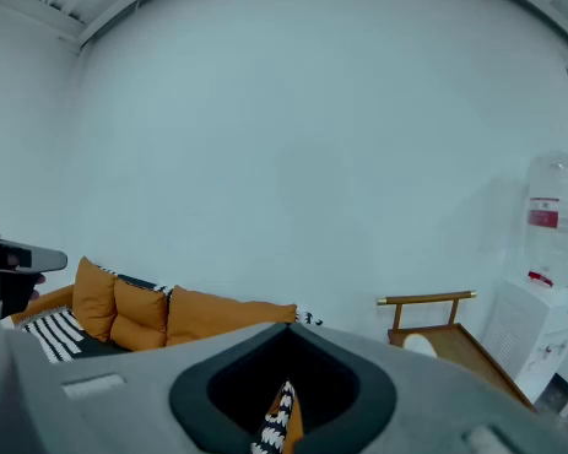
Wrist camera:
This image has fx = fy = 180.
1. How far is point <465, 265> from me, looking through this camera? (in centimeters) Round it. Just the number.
54
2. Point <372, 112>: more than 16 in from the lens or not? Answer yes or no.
yes
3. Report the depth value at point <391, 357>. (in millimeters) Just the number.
61
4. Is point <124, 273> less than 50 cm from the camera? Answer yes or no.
no
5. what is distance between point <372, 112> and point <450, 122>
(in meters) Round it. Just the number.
0.32
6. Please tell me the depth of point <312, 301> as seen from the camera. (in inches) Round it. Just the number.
27
